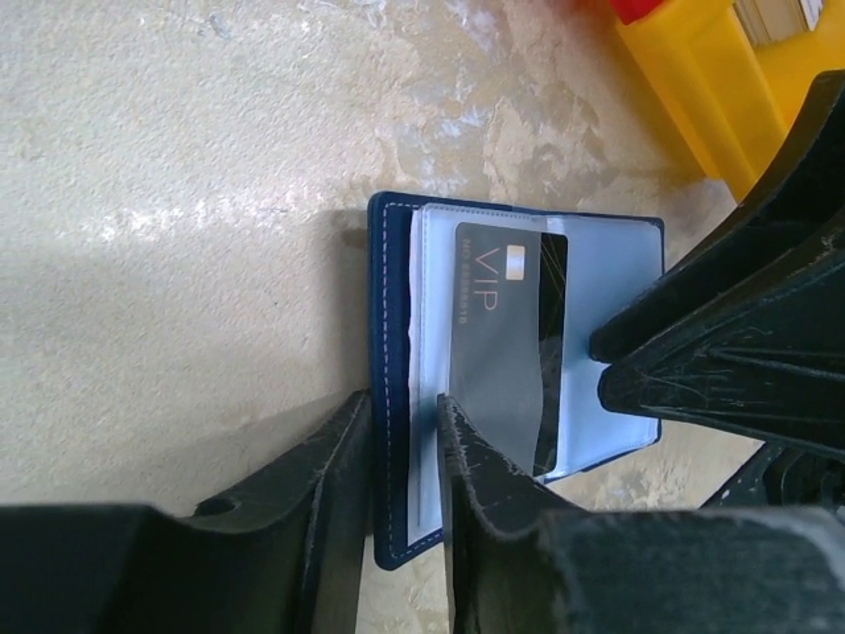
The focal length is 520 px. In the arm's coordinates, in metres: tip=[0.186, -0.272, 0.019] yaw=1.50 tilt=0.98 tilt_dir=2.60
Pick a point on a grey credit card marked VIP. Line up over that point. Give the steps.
Grey credit card marked VIP: at (508, 270)
Spot straight below the gripper: (402, 406)
Offset right in the picture ≈ 0.037 m
Offset up in the picture ≈ 0.041 m
Picture right, in the arm's axes = (cos(yaw), sin(yaw)) = (cos(1.50), sin(1.50)) = (0.071, 0.997)
Picture up, in the arm's axes = (-sin(yaw), cos(yaw)) = (-0.997, 0.071)
Move = offset right × picture right + offset up × picture up = 0.037 × (0.071, 0.997) + 0.041 × (-0.997, 0.071) = (-0.038, 0.040) m
Goal = tip + move = (0.186, -0.272) + (-0.038, 0.040) = (0.148, -0.232) m
Length of the move = √((-0.038)² + 0.040²) = 0.055 m
Lined up before moving (within 0.02 m)? 0.055 ≥ 0.02, so no
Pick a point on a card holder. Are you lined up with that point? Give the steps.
Card holder: at (405, 525)
Spot straight below the gripper: (402, 406)
Offset right in the picture ≈ 0.002 m
Offset up in the picture ≈ -0.035 m
Picture right, in the arm's axes = (cos(yaw), sin(yaw)) = (cos(1.50), sin(1.50)) = (0.071, 0.997)
Picture up, in the arm's axes = (-sin(yaw), cos(yaw)) = (-0.997, 0.071)
Move = offset right × picture right + offset up × picture up = 0.002 × (0.071, 0.997) + (-0.035) × (-0.997, 0.071) = (0.035, 0.000) m
Goal = tip + move = (0.186, -0.272) + (0.035, 0.000) = (0.221, -0.272) m
Length of the move = √(0.035² + 0.000²) = 0.035 m
Lined up (within 0.02 m)? 0.035 ≥ 0.02, so no
